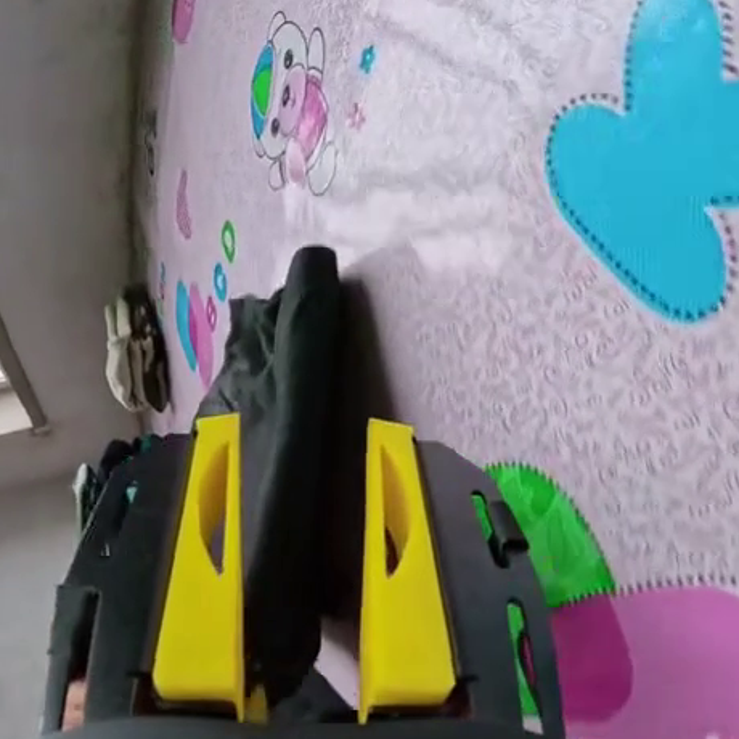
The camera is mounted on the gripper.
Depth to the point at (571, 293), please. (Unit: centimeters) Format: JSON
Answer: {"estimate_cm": 14.4}
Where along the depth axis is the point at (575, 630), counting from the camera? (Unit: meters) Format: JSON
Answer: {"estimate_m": 0.157}
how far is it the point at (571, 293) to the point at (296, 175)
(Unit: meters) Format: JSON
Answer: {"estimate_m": 0.212}
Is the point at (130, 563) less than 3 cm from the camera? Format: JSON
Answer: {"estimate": false}
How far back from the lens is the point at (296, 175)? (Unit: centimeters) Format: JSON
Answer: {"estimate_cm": 28.8}
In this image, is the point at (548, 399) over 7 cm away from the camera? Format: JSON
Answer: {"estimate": true}
